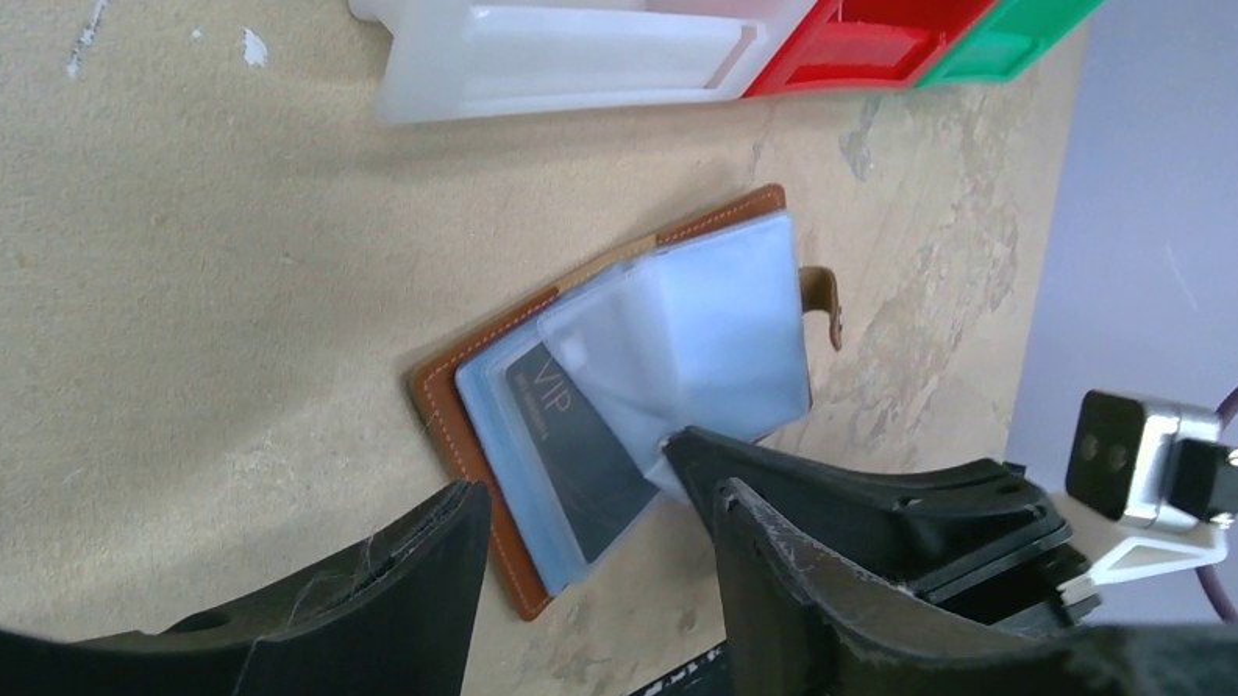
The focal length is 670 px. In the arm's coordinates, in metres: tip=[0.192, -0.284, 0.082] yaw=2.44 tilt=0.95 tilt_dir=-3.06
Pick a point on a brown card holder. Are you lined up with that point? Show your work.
Brown card holder: at (433, 390)
Spot straight below the gripper: (443, 429)
Error right in the picture ≈ -0.002 m
Error up in the picture ≈ 0.012 m
Picture right, in the arm's axes = (cos(yaw), sin(yaw)) = (cos(2.44), sin(2.44)) = (-0.764, 0.645)
Picture up, in the arm's axes = (-sin(yaw), cos(yaw)) = (-0.645, -0.764)
Move = error right × picture right + error up × picture up = -0.002 × (-0.764, 0.645) + 0.012 × (-0.645, -0.764) = (-0.006, -0.010) m
New position = tip + move = (0.192, -0.284) + (-0.006, -0.010) = (0.186, -0.294) m
Length of the move = √((-0.006)² + (-0.010)²) = 0.012 m
Lined up (within 0.02 m)? 0.012 < 0.02, so yes
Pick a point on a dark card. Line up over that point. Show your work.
Dark card: at (603, 490)
Spot straight below the gripper: (443, 429)
Error right in the picture ≈ 0.058 m
Error up in the picture ≈ -0.033 m
Picture right, in the arm's axes = (cos(yaw), sin(yaw)) = (cos(2.44), sin(2.44)) = (-0.764, 0.645)
Picture up, in the arm's axes = (-sin(yaw), cos(yaw)) = (-0.645, -0.764)
Move = error right × picture right + error up × picture up = 0.058 × (-0.764, 0.645) + (-0.033) × (-0.645, -0.764) = (-0.023, 0.063) m
New position = tip + move = (0.192, -0.284) + (-0.023, 0.063) = (0.169, -0.221) m
Length of the move = √((-0.023)² + 0.063²) = 0.067 m
Lined up before moving (within 0.02 m)? 0.067 ≥ 0.02, so no
